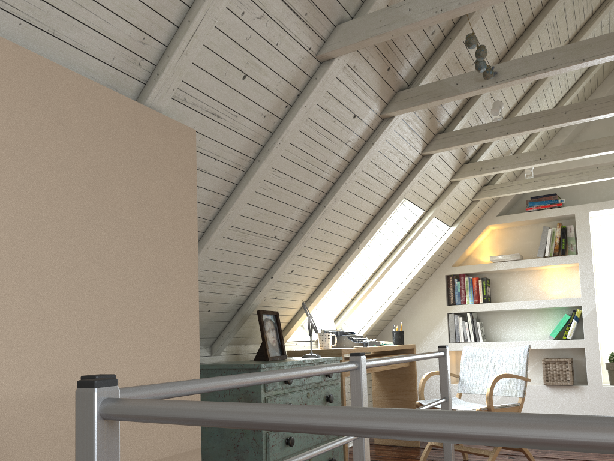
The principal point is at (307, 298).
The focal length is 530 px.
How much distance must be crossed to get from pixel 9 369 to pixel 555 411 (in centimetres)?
399

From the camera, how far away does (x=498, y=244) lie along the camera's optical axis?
15.0 ft

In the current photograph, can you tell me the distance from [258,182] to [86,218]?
36.3 inches

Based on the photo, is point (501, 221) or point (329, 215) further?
point (501, 221)

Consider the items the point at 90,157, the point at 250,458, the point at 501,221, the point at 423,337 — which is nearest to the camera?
the point at 90,157

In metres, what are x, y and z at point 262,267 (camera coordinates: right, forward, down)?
(-0.23, 2.68, -0.16)

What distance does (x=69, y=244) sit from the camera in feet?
4.14

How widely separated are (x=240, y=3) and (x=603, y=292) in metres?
3.74

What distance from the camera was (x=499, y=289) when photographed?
4.54m

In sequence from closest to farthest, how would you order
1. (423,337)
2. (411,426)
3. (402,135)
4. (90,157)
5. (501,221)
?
(411,426)
(90,157)
(402,135)
(501,221)
(423,337)

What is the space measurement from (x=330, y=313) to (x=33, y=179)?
2799 mm

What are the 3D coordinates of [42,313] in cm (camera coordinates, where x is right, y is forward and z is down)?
(-60, 119, 3)

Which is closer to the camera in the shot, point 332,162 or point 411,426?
point 411,426

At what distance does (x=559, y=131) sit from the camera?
4178 millimetres

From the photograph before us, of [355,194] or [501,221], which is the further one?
[501,221]

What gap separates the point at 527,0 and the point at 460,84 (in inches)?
29.6

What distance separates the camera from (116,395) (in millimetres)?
567

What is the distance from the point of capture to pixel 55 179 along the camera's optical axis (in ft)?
4.08

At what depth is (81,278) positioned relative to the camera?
50.7 inches

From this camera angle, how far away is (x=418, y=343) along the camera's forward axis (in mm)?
4667

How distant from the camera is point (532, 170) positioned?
3.81m

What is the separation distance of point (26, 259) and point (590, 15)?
134 inches

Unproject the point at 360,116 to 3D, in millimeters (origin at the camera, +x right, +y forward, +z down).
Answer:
(237, 2329, -804)
